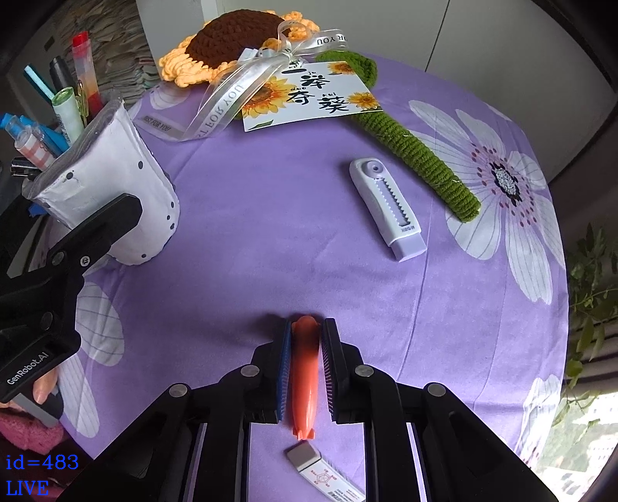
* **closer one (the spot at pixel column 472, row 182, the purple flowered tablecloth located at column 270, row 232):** The purple flowered tablecloth located at column 270, row 232.
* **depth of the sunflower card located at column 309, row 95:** 15.7 cm.
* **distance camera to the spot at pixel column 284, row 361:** 8.5 cm.
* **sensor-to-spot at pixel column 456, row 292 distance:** 13.6 cm.
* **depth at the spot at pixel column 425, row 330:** 12.8 cm.
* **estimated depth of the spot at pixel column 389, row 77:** 22.7 cm.
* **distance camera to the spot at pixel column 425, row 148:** 14.9 cm.
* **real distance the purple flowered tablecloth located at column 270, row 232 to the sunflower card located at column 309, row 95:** 12.0 cm.
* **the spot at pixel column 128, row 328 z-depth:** 12.1 cm.
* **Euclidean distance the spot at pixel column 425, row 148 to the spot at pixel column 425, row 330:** 13.1 cm.
